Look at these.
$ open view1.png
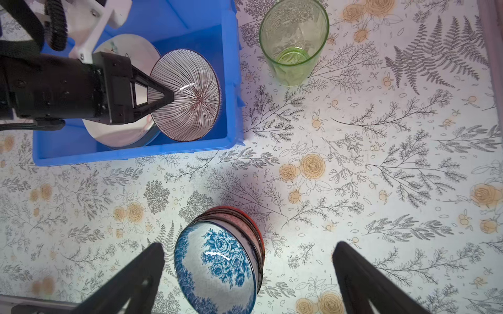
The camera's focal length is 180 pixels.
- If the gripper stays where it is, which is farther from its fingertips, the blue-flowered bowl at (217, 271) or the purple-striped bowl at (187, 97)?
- the purple-striped bowl
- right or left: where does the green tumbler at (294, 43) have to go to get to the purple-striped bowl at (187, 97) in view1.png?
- left
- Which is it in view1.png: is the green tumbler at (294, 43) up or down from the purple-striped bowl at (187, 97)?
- up
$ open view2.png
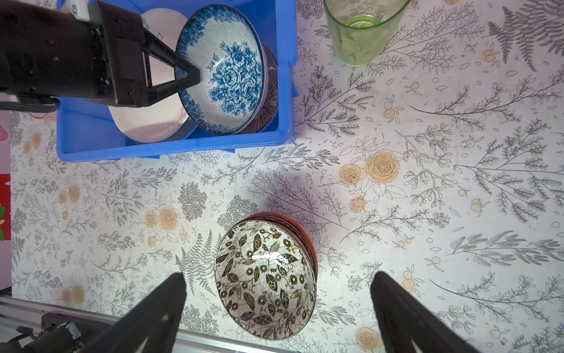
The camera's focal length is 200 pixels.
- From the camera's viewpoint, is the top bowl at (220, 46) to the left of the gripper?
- yes
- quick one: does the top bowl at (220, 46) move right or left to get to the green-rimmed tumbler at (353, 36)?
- right
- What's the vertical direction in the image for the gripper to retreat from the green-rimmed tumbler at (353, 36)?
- down
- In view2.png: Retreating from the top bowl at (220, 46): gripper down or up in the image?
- down
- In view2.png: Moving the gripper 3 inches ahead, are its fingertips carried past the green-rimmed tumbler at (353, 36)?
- no
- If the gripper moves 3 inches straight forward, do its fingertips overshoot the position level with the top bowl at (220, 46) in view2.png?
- no
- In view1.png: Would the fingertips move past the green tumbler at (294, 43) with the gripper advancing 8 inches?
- no
